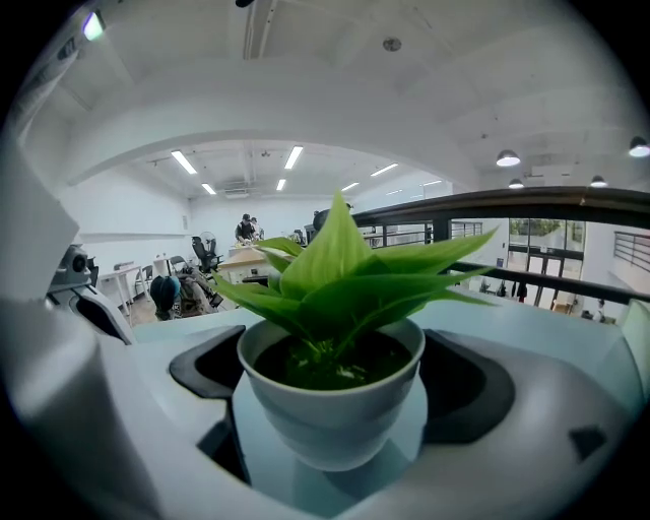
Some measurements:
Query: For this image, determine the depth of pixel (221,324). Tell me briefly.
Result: Maybe 0.27m.
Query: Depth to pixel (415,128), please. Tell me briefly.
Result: Close to 2.31m.
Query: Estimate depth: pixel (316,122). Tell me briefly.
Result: Somewhere near 1.63m.
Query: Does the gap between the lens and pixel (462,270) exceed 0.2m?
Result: Yep
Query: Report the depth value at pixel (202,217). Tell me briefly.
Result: Close to 5.15m.
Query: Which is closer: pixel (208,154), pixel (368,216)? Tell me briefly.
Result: Closer: pixel (368,216)
